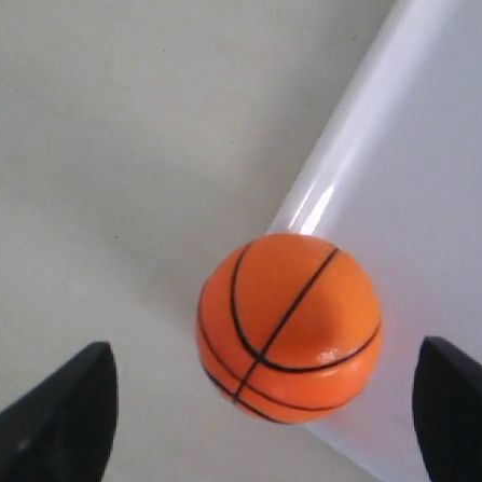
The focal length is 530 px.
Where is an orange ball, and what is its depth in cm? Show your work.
Location: (288, 326)
Edge pixels: (289, 233), (289, 423)
Apparent size = 423 - 233 = 190 px
Actual size ≈ 5.4 cm
Depth = focal length * actual size / apparent size = 530 * 5.4 / 190 = 15.1 cm
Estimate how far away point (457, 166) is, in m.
0.192
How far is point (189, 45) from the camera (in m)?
0.241
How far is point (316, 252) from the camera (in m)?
0.153
